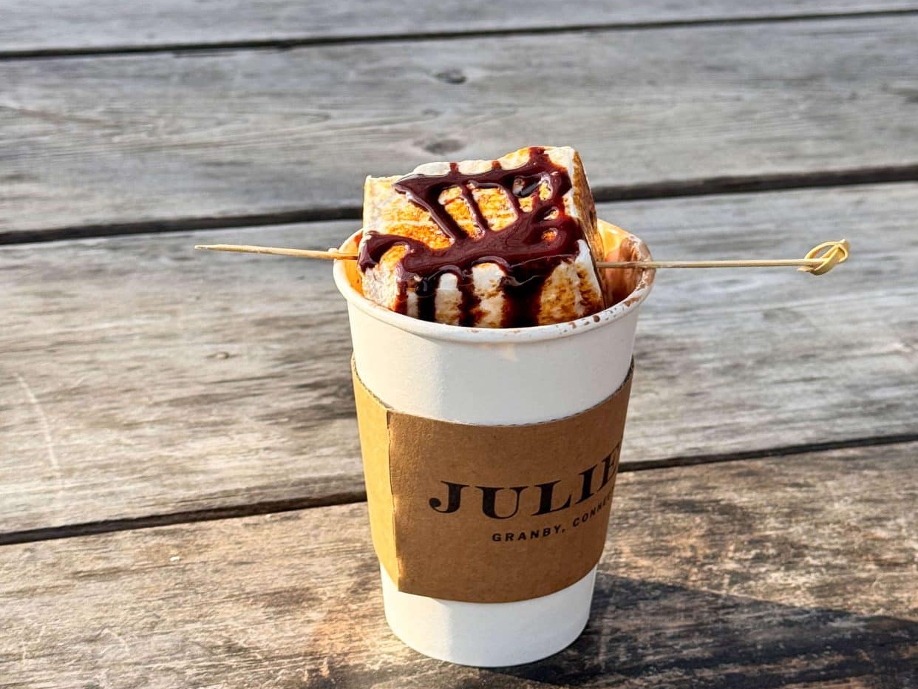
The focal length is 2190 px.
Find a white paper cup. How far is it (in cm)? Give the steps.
Position in the image: (496, 401)
Edge pixels: (479, 664), (602, 222)
Size in the image = sqrt((602 - 479)^2 + (664 - 222)^2) = 459 px
True size ≈ 12.6 cm
Depth = focal length * true size / size in the image = 2190 * 12.6 / 459 = 60.1 cm
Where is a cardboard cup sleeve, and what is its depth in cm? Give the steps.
Position in the image: (488, 497)
Edge pixels: (369, 503), (610, 494)
Size in the image = sqrt((610 - 369)^2 + (503 - 494)^2) = 241 px
True size ≈ 6.8 cm
Depth = focal length * true size / size in the image = 2190 * 6.8 / 241 = 61.8 cm
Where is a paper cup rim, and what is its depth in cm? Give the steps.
Position in the image: (491, 335)
Edge pixels: (349, 304), (633, 310)
Size in the image = sqrt((633 - 349)^2 + (310 - 304)^2) = 284 px
True size ≈ 7.6 cm
Depth = focal length * true size / size in the image = 2190 * 7.6 / 284 = 58.6 cm
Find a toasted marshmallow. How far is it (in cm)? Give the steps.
Position in the image: (484, 242)
Edge pixels: (362, 245), (601, 239)
Size in the image = sqrt((601 - 362)^2 + (245 - 239)^2) = 239 px
True size ≈ 6.5 cm
Depth = focal length * true size / size in the image = 2190 * 6.5 / 239 = 59.6 cm
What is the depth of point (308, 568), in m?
0.67
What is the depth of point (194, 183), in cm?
90.9
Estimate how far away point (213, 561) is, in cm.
67.1
